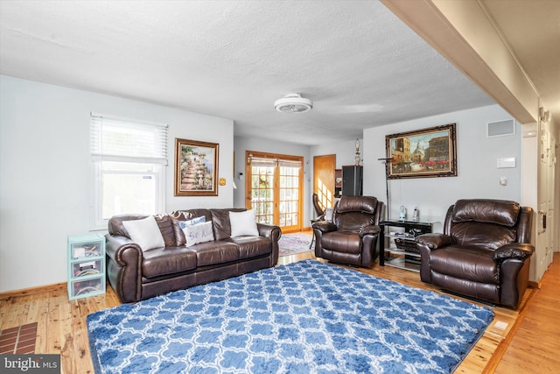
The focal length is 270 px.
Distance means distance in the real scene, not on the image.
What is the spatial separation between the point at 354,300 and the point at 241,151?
4.42m

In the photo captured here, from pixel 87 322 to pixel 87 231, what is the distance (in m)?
1.45

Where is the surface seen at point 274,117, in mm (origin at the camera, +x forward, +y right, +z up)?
(4723, -98, 1187)

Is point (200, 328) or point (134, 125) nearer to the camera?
point (200, 328)

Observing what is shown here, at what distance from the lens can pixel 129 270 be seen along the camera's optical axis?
2.79m

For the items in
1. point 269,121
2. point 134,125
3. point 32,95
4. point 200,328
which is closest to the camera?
point 200,328

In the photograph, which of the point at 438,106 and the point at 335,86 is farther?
the point at 438,106

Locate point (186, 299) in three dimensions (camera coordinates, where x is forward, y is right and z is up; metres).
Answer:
(2.87, -0.97, -1.18)

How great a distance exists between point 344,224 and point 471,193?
194 centimetres

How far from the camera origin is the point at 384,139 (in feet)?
16.8

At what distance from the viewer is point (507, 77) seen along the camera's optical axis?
7.48ft

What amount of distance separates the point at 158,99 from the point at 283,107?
1.73m

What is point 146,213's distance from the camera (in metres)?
4.00

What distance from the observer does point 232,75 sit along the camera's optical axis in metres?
2.95

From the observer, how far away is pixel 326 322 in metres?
2.39

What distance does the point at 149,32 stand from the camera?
2.13 meters

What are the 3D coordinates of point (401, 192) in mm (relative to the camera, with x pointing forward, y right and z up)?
(4891, 2155, -93)

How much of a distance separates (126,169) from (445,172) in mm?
4749

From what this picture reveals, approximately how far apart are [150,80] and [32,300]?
2.69 m

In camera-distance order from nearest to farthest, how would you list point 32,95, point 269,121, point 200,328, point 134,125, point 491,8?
point 491,8, point 200,328, point 32,95, point 134,125, point 269,121

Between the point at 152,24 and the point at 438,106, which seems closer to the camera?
the point at 152,24

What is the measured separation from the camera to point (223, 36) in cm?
218

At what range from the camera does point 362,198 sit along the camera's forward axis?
15.8ft
